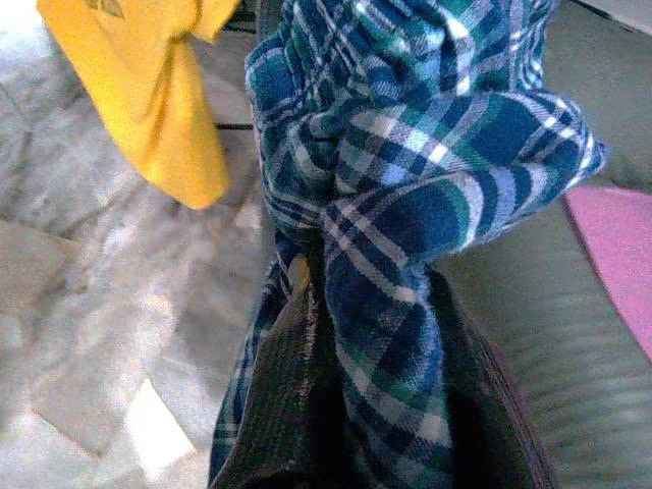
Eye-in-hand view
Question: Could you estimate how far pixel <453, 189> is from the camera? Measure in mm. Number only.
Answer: 62

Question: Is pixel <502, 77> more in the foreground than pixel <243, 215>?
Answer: yep

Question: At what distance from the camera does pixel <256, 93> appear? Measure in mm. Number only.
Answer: 109

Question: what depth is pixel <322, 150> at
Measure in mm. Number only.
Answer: 85

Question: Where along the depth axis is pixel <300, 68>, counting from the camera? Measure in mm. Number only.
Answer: 102

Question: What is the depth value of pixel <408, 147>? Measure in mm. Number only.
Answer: 66

